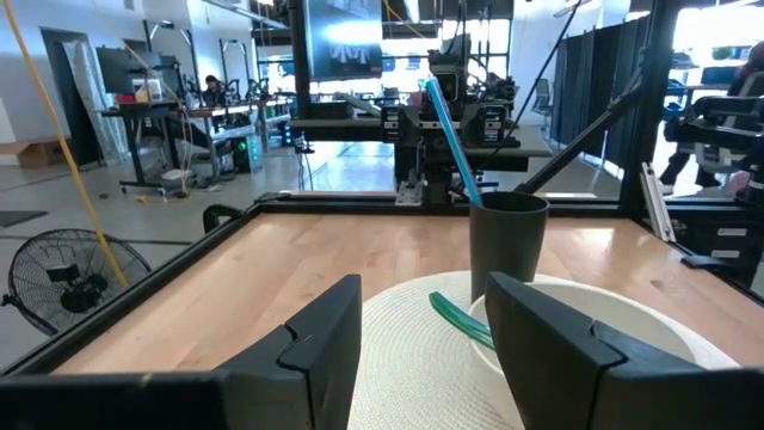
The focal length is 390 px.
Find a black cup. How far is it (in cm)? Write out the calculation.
Pixel: (507, 221)
Edge pixels: (470, 247), (541, 247)
Size in pixels = 541 − 470 = 71 px
Real size ≈ 6.7 cm
Distance from the camera = focal length × real size ÷ size in pixels = 390 × 6.7 ÷ 71 = 36.8 cm
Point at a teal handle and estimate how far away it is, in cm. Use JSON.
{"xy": [455, 315], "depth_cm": 28.0}
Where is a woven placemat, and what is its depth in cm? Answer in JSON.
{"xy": [418, 389], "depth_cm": 32.2}
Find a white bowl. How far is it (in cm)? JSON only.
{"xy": [638, 320], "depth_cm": 30.2}
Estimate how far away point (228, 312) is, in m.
0.44
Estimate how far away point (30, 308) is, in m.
1.55
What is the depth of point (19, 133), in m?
4.83
